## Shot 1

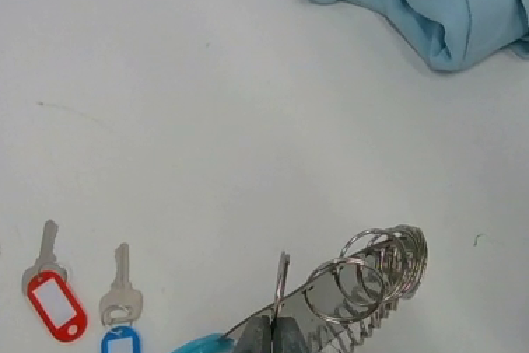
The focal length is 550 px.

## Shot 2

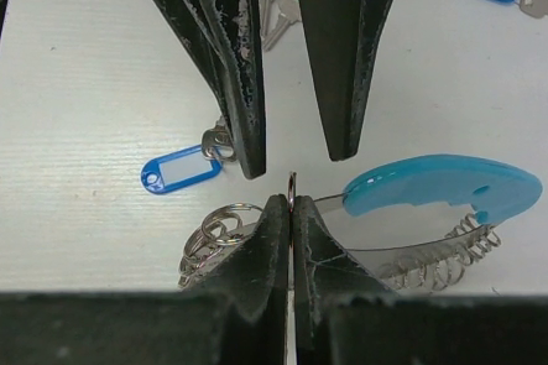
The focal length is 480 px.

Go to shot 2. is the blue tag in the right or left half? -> Left.
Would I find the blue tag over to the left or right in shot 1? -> Left.
